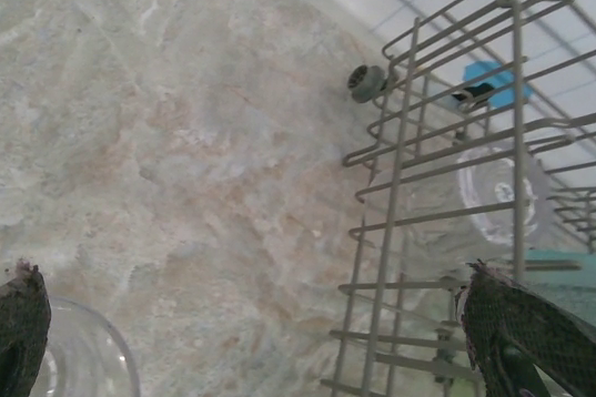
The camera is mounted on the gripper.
Measured at the fingertips, my distance to the dish rack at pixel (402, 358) is 12in.
